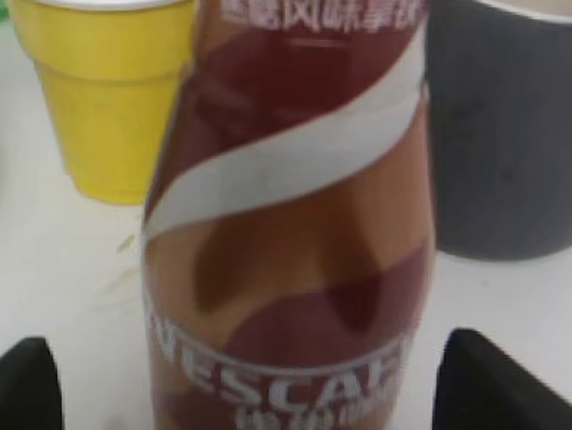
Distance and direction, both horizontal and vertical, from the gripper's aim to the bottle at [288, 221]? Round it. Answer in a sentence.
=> To line the gripper up with the bottle at [288, 221], it should move 1 cm right and 3 cm up.
